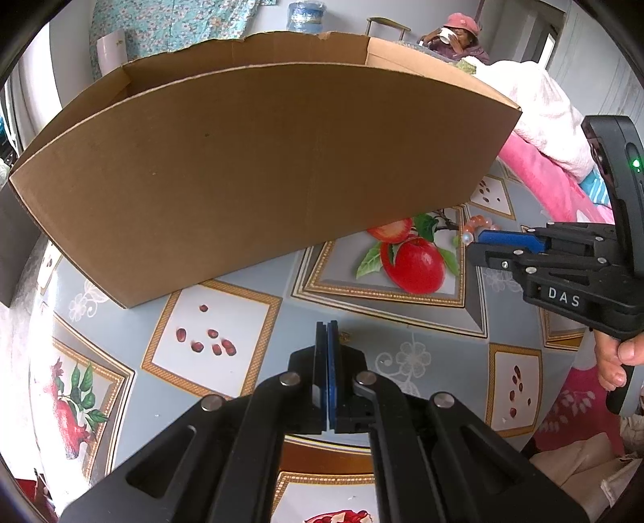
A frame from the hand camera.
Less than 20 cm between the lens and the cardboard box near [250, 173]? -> yes
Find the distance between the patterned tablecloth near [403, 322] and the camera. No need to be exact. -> around 13 cm
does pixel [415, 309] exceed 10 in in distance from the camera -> no
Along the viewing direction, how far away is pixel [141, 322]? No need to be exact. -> around 11 cm
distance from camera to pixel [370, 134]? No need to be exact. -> around 9 cm
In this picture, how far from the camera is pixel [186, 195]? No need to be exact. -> around 8 cm
